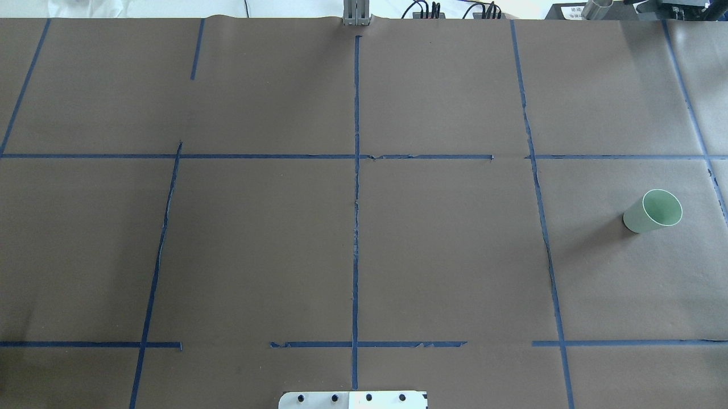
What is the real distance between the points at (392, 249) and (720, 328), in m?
0.659
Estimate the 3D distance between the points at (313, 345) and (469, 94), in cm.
67.9
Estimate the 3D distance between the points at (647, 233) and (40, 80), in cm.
144.7
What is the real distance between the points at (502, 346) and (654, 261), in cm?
37.8
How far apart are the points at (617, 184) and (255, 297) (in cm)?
82.4
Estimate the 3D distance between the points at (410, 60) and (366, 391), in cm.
76.3
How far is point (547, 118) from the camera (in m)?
0.937
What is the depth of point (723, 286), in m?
0.799
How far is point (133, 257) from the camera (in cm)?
81.8
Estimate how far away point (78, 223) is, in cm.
83.5
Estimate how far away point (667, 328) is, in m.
0.774
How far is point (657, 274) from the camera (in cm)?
81.1
